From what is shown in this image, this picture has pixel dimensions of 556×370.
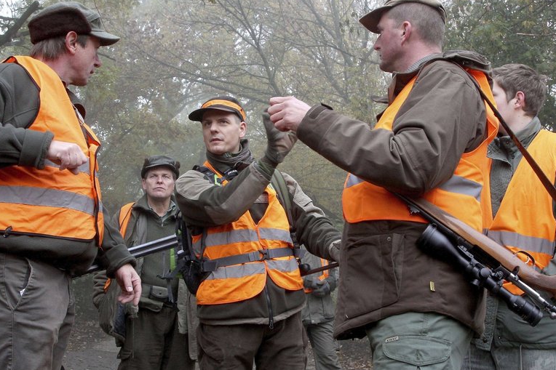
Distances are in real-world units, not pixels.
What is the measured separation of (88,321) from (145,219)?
1084cm

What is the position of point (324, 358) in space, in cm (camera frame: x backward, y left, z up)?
(-823, -53, -199)

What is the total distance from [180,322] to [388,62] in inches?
132

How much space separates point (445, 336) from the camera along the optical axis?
2766mm

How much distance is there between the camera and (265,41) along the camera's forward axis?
23.3m

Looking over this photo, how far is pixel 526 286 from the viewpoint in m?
3.03

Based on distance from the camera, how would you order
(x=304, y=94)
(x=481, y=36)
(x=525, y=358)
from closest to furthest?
1. (x=525, y=358)
2. (x=481, y=36)
3. (x=304, y=94)

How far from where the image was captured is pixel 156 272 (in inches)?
246

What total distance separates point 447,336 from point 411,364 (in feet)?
0.60

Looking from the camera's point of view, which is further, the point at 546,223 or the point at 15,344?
the point at 546,223

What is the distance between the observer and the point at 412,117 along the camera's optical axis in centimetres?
279

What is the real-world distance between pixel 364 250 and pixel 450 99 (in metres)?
0.70

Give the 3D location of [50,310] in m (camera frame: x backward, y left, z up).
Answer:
(-3.33, 1.05, -0.58)

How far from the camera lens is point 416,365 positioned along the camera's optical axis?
2.71 meters

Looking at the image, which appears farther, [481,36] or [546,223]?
[481,36]

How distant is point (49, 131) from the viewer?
3.31 m

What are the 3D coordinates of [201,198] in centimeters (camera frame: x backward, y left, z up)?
(-435, 47, -8)

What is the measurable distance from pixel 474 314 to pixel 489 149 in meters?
1.53

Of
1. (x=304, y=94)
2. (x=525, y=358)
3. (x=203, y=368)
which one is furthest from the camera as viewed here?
(x=304, y=94)

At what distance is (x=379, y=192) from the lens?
115 inches

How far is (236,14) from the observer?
2238 centimetres

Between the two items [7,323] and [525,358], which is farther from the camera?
[525,358]

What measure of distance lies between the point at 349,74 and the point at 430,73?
18.0 meters
